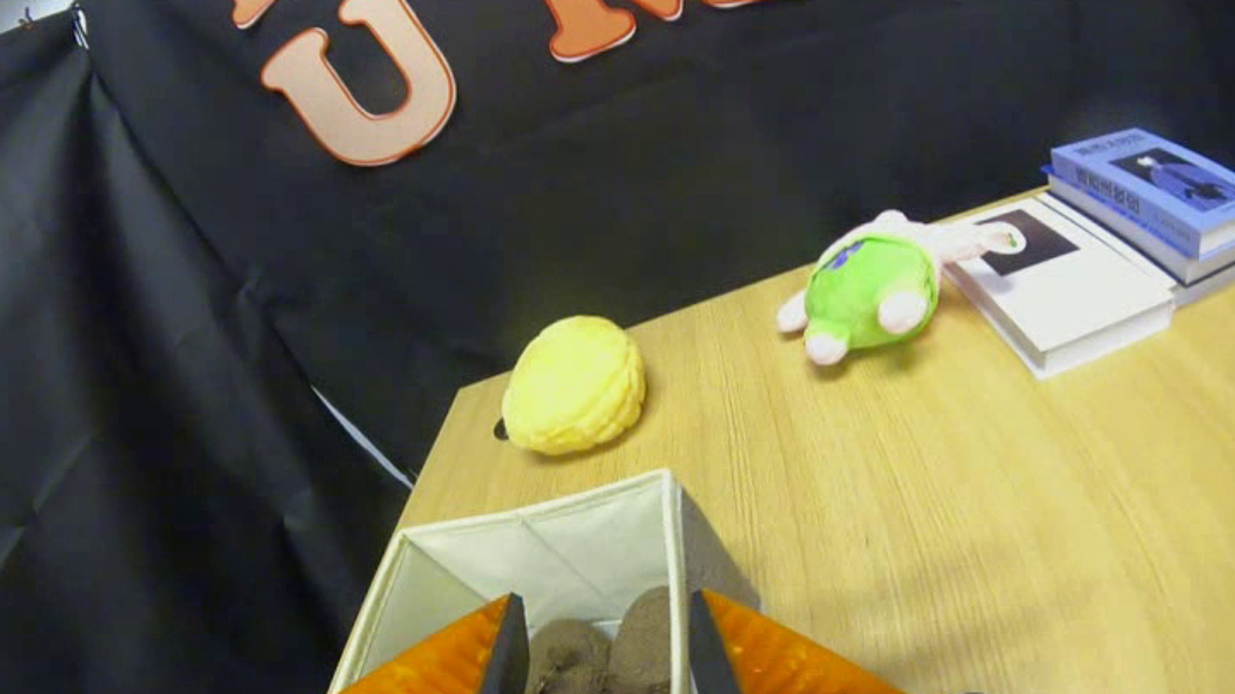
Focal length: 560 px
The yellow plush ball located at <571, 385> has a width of 14.5 centimeters.
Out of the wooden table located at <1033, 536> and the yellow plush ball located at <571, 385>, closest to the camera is the wooden table.
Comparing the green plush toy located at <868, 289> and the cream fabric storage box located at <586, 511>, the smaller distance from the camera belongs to the cream fabric storage box.
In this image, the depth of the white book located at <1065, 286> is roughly 38.4 centimeters.
